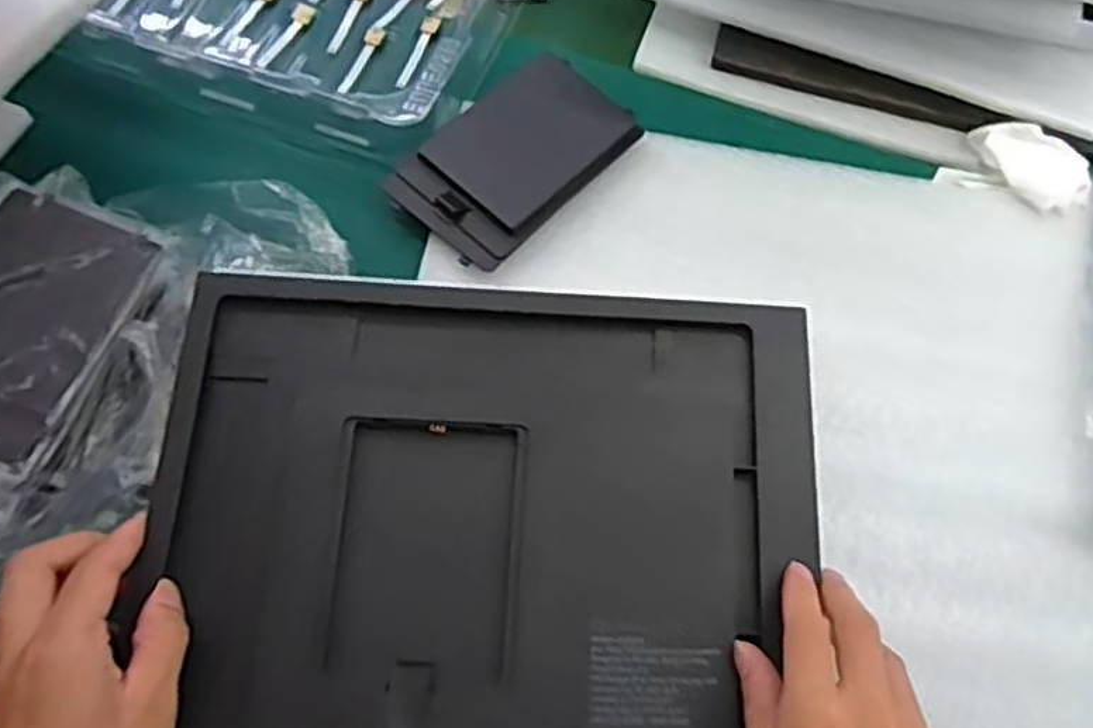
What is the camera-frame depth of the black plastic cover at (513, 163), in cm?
49.4
